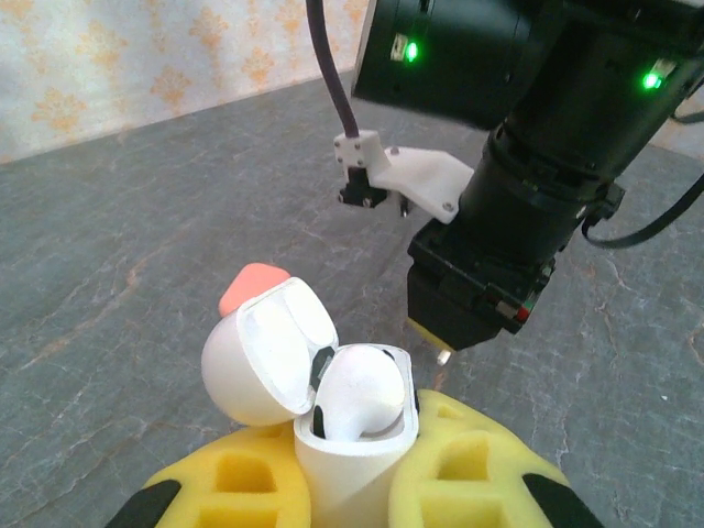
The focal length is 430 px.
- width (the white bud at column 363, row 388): 1.5 centimetres
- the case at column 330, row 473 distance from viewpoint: 6.5 centimetres
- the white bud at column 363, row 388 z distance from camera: 7.1 centimetres
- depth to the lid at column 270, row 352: 7.2 centimetres
